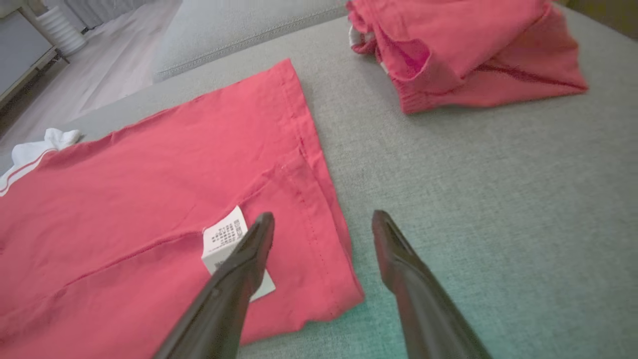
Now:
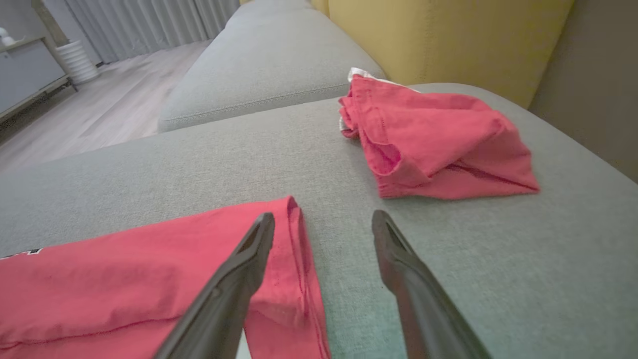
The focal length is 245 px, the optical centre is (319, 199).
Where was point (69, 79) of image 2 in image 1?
[57, 50]
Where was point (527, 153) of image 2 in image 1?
[574, 46]
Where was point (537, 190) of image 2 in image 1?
[584, 89]
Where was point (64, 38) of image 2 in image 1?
[41, 6]
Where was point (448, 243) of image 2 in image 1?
[484, 153]
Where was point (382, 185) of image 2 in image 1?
[405, 96]
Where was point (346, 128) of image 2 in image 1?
[357, 42]
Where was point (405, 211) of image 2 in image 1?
[434, 125]
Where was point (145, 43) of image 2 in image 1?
[126, 0]
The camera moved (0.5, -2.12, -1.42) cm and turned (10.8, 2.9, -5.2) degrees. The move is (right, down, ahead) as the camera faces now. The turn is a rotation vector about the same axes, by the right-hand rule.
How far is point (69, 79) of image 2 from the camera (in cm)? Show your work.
In image 1: (57, 50)
Lens distortion: too large to triangulate
Depth ≈ 222.1 cm
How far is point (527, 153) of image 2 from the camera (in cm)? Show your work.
In image 1: (574, 46)
Lens distortion: too large to triangulate
Depth ≈ 20.5 cm
